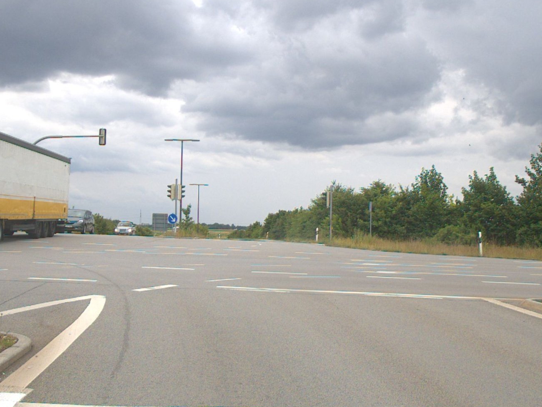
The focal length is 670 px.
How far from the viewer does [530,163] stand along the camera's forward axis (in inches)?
1750

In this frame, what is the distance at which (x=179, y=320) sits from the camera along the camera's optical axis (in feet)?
31.4

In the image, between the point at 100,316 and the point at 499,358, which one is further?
the point at 100,316

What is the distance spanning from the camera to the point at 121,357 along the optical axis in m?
7.08

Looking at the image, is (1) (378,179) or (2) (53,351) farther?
(1) (378,179)

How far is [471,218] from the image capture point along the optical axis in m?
46.0

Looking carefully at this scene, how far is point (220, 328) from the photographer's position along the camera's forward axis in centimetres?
896

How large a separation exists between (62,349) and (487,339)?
5.37 m

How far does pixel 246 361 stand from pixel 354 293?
6.66 m

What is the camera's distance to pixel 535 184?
1762 inches

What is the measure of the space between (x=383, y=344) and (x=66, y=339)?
12.7 feet

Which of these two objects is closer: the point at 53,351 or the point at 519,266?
the point at 53,351

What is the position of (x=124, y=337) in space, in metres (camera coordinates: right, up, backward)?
(-1.78, -1.56, -8.11)

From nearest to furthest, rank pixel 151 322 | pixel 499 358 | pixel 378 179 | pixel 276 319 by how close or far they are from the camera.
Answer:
pixel 499 358
pixel 151 322
pixel 276 319
pixel 378 179

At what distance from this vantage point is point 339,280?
53.2 feet

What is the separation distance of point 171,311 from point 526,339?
507cm

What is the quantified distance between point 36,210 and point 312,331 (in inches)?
929

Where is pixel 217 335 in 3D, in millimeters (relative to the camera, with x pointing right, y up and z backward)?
(-671, -1596, -8512)

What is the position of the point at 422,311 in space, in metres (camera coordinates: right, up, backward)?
(2.55, -1.74, -11.58)

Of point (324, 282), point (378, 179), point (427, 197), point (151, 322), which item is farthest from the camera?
point (378, 179)

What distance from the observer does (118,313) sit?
9893 millimetres

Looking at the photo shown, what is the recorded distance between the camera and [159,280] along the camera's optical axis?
1468 centimetres

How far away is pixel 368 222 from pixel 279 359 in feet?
136
